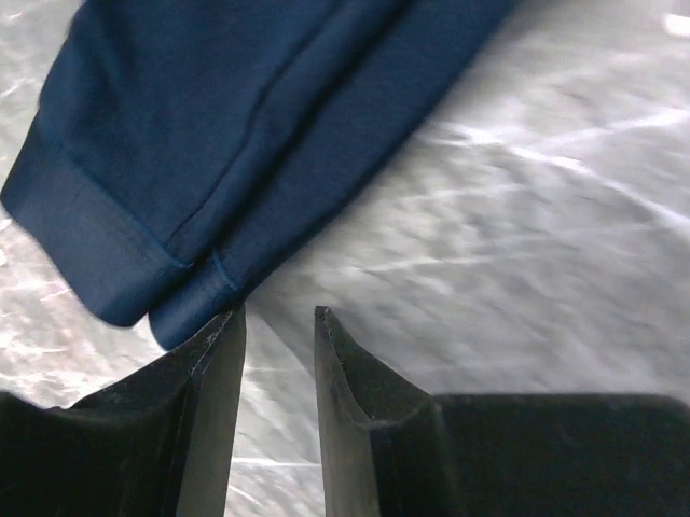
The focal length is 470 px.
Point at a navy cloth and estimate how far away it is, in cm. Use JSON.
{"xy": [396, 85], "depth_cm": 11.5}
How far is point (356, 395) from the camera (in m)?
0.076
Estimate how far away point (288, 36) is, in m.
0.116
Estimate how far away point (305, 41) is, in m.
0.116
